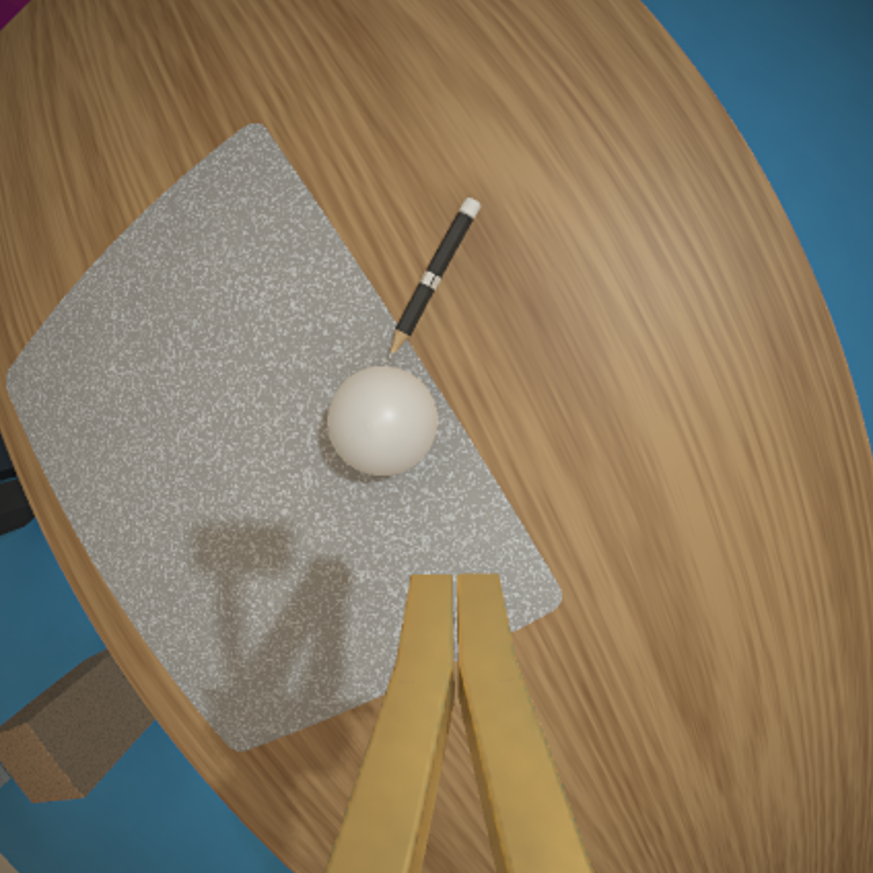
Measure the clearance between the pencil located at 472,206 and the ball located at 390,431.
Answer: 1.2 centimeters
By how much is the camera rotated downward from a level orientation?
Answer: 82°
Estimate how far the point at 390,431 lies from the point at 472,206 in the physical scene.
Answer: 13.5 centimeters
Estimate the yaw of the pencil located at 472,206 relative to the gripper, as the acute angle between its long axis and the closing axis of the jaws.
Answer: 61°
